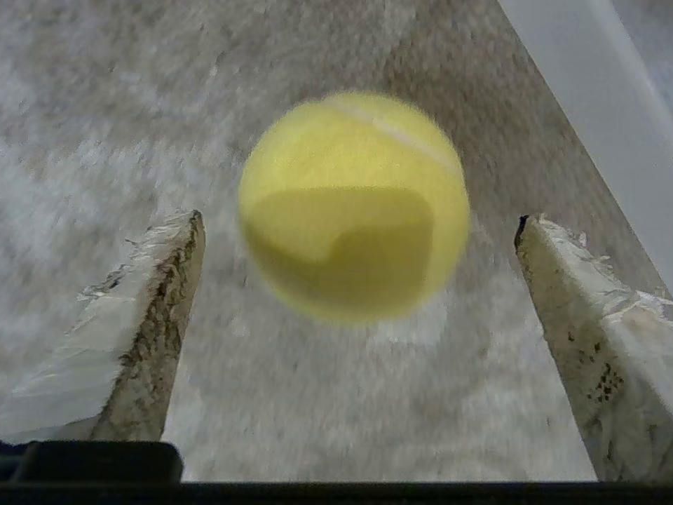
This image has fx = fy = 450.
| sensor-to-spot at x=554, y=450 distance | 20.3 centimetres. |
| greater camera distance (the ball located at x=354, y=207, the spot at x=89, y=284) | The spot at x=89, y=284. |
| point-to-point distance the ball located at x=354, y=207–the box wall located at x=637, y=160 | 11.0 centimetres. |
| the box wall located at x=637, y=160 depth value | 15.8 centimetres. |
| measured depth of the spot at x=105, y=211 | 17.9 centimetres. |
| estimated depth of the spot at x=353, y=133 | 11.3 centimetres. |
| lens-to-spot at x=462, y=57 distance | 15.3 centimetres. |
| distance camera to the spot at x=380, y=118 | 11.6 centimetres. |
